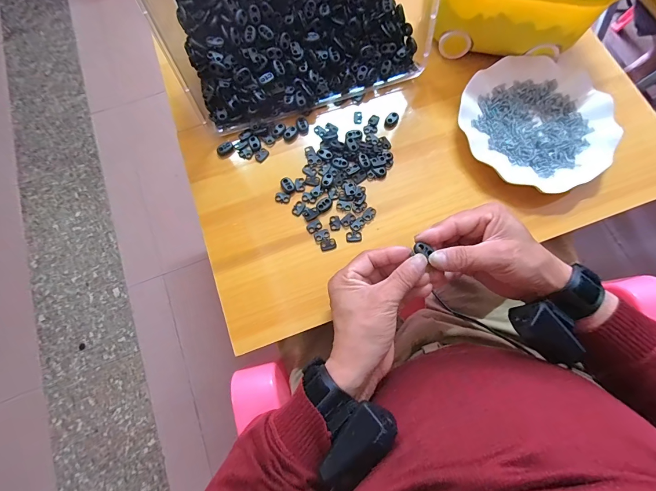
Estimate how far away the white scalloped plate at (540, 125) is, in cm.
40.0
